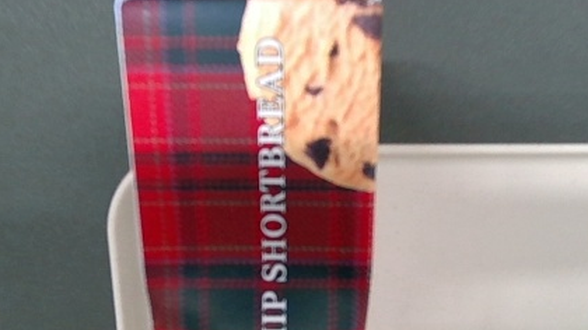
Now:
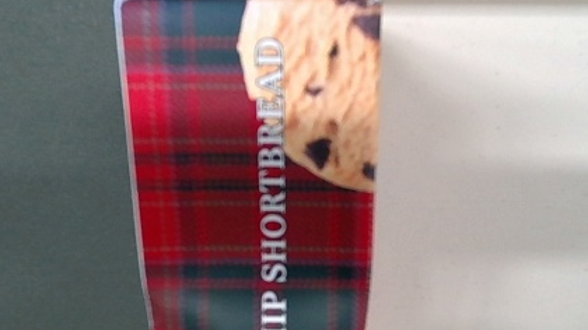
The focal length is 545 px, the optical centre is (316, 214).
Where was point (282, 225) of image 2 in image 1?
moved
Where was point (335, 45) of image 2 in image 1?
moved
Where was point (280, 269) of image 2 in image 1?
moved
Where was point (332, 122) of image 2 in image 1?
moved
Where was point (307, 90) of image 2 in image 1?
moved
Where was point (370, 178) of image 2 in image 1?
moved
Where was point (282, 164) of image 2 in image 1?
moved
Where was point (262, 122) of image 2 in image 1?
moved
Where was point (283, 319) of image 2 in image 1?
moved
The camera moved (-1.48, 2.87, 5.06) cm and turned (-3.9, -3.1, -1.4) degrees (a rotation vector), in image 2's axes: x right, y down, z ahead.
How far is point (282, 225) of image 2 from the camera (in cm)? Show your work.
In image 1: it moved, so can't triangulate
Depth ≈ 9.7 cm
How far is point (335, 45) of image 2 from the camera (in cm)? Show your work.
In image 1: it moved, so can't triangulate
Depth ≈ 8.9 cm
